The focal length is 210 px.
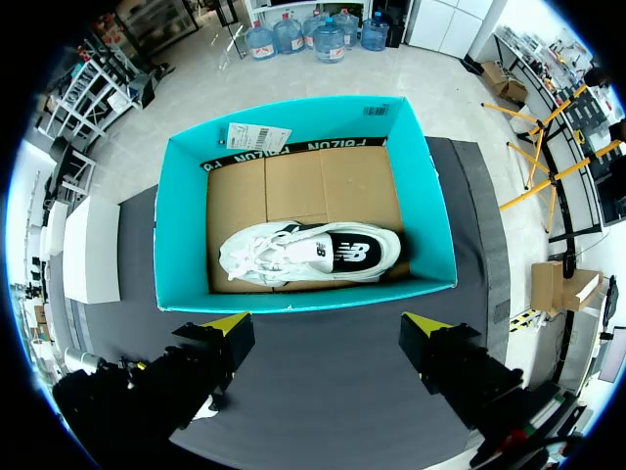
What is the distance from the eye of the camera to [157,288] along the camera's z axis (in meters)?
0.212

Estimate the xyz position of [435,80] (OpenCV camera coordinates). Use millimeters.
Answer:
(1076, -1595, 1366)

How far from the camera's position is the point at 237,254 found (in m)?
0.302

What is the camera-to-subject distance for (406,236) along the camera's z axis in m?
0.358

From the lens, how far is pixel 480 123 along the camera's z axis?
4.222 ft

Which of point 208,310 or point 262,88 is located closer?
point 208,310

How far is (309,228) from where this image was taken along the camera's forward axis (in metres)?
0.297

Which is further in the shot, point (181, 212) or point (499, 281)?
point (499, 281)

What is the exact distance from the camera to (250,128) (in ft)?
0.950

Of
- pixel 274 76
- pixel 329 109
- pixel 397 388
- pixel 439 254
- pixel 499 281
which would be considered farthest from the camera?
pixel 274 76

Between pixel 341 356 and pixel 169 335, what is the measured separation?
0.411 metres

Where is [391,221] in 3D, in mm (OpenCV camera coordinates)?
(119, -36, 371)

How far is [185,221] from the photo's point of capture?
0.302 m

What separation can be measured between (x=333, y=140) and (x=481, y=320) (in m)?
0.506

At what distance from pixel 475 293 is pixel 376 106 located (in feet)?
1.371

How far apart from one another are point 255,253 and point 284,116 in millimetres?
217

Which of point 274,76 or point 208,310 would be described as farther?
point 274,76

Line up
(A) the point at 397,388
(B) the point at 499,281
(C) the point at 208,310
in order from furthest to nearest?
(B) the point at 499,281, (A) the point at 397,388, (C) the point at 208,310

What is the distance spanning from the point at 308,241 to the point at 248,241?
96mm

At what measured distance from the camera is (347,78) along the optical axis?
53.61 inches

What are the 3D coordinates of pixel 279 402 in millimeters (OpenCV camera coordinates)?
(-103, 345, 330)

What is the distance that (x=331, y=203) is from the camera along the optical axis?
380mm

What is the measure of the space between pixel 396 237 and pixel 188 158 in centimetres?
39.3
